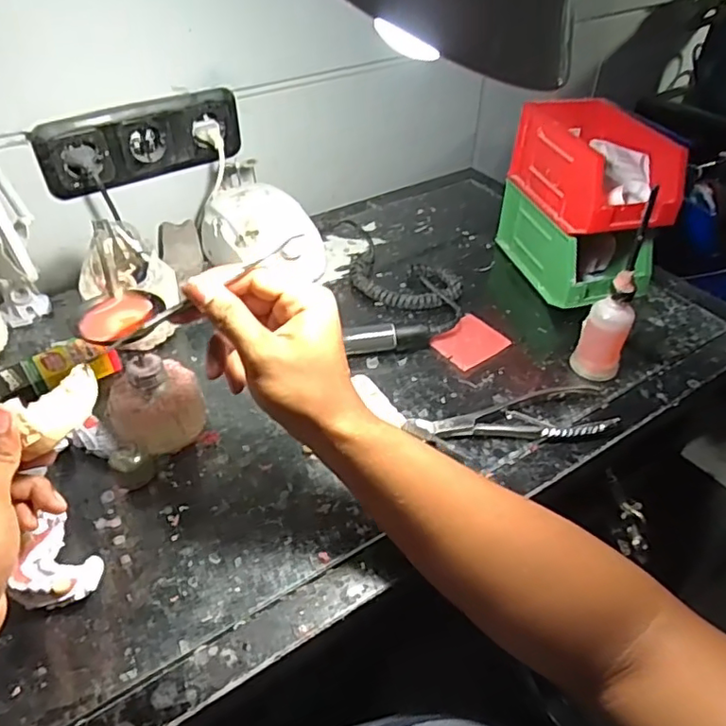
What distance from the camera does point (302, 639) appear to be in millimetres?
383

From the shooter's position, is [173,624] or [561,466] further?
[561,466]

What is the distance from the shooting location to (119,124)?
2.022 ft

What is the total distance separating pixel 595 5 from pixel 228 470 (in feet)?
3.306

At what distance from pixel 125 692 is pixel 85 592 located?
0.230 feet

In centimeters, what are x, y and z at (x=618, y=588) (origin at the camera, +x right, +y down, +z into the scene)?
(16.2, 14.3, 37.3)

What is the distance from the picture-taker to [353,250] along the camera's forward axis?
0.724 m

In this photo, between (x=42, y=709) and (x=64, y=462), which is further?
(x=64, y=462)

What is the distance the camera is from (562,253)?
603mm

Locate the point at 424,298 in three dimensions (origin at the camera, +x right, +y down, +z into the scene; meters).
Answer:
(0.066, -0.069, 0.629)

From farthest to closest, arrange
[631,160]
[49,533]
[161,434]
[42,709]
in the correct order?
[631,160], [161,434], [49,533], [42,709]

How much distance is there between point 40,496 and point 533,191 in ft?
1.792

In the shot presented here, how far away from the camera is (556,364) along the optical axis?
573 millimetres

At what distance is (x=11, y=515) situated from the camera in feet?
1.096

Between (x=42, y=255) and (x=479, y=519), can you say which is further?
(x=42, y=255)

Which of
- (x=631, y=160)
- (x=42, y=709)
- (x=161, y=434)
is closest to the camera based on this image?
(x=42, y=709)

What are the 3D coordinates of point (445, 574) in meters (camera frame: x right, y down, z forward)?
(0.054, 0.139, 0.385)

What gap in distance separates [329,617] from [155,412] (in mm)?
205

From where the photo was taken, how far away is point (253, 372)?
367 mm

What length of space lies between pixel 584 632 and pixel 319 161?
636mm

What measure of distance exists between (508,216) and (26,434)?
21.77 inches

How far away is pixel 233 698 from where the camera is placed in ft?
1.526

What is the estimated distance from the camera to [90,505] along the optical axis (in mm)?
456
